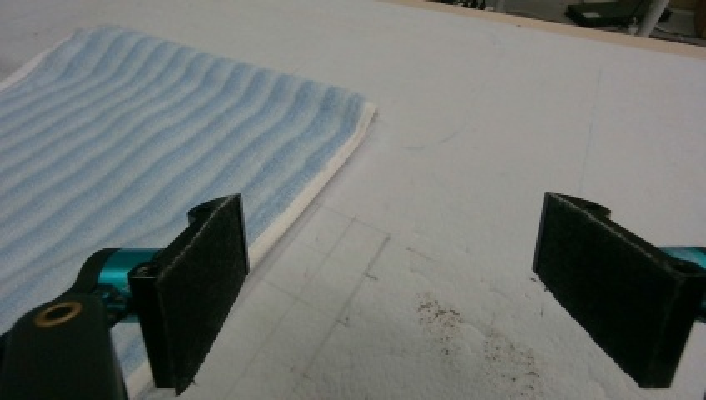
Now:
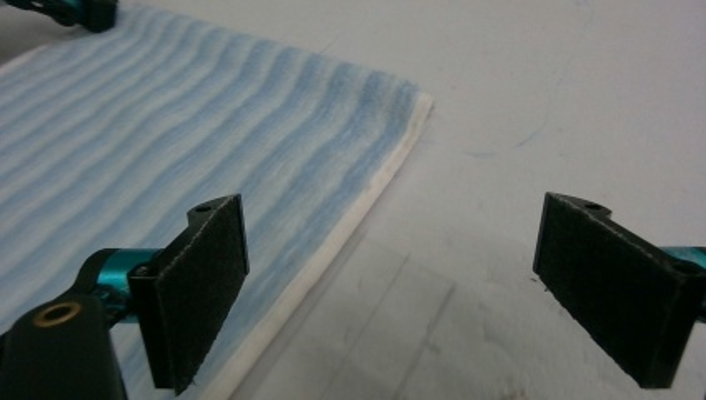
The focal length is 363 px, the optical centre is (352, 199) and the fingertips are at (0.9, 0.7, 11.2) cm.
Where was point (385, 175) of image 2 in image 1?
[339, 160]
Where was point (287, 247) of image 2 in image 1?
[259, 209]
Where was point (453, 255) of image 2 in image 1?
[390, 216]
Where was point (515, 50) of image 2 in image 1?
[443, 75]
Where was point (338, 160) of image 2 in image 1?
[302, 150]
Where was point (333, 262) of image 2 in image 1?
[297, 220]
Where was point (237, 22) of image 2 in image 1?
[221, 50]
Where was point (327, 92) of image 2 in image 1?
[294, 102]
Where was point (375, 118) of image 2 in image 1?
[332, 121]
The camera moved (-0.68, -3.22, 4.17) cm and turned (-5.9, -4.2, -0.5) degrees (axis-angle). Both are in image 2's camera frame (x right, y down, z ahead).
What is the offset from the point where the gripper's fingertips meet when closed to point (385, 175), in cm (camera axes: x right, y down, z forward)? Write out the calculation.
In image 1: (339, 160)
Lens distortion: small
Corrected for the turn = (339, 160) rotated by (5.9, 4.2, 0.5) degrees = (366, 122)
Parallax in y = 122 - 175 = -53 px
Pixels from centre = 122 - 199 = -77 px
Depth = (focal length * move down - pixels from centre * move ahead) / parallax = (363 * (-3.22) - (-77) * 4.17) / (-53) = (-1168.86 - (-321.09)) / (-53) = -847.77 / (-53) = 16.0 cm
Right of the camera = (x - centre x) * depth / focal length = (385 - 352) * 16.0 / 363 = 1.5 cm
Down from the camera = (y - centre y) * depth / focal length = (175 - 199) * 16.0 / 363 = -1.1 cm
From the fingertips = (right, down, depth) - fingertips = (1.5, -1.1, 16.0) - (0.9, 0.7, 11.2) = (0.6, -1.8, 4.8) cm
If I closed now, would that point be between the fingertips? no
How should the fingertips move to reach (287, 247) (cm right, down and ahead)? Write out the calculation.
In image 1: (259, 209)
Lens distortion: small
Corrected for the turn = (259, 209) rotated by (5.9, 4.2, 0.5) degrees = (287, 171)
Parallax in y = 171 - 247 = -76 px
Pixels from centre = 171 - 199 = -28 px
Depth = (focal length * move down - pixels from centre * move ahead) / parallax = (363 * (-3.22) - (-28) * 4.17) / (-76) = (-1168.86 - (-116.76)) / (-76) = -1052.1 / (-76) = 13.8 cm
Right of the camera = (x - centre x) * depth / focal length = (287 - 352) * 13.8 / 363 = -2.5 cm
Down from the camera = (y - centre y) * depth / focal length = (247 - 199) * 13.8 / 363 = 1.8 cm
From the fingertips = (right, down, depth) - fingertips = (-2.5, 1.8, 13.8) - (0.9, 0.7, 11.2) = (-3.4, 1.1, 2.6) cm
If I closed now, would that point be between the fingertips? no
